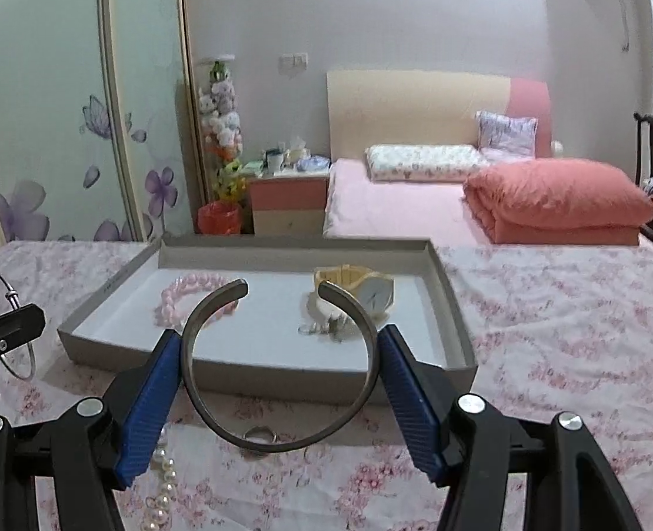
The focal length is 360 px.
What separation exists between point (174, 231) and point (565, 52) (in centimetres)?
286.3

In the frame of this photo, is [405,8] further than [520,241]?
Yes

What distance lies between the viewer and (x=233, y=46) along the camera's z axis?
1.938 metres

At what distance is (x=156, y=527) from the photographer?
0.145 metres

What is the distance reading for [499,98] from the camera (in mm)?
1921

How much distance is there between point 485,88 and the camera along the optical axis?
191.0 centimetres

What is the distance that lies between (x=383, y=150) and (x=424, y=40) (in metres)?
0.792

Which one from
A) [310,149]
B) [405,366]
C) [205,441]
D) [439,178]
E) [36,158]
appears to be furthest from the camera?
[310,149]

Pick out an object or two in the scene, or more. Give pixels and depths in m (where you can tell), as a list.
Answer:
- tray [270,377]: 0.228 m
- open grey metal cuff bracelet [279,447]
- pearls [160,516]: 0.152 m

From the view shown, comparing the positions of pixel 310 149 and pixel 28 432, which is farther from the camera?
pixel 310 149

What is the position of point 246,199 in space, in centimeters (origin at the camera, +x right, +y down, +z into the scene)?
(-48.4, -39.7, 214.3)

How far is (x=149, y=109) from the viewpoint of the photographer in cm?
159.3

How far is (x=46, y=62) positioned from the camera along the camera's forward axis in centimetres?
85.8

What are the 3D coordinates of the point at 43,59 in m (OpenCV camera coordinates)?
(-0.994, -0.733, 0.841)

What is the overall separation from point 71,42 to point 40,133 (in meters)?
0.431

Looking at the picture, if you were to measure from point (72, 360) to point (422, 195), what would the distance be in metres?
1.548

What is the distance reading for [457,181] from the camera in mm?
1744

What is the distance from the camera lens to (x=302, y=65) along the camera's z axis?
199.0 centimetres
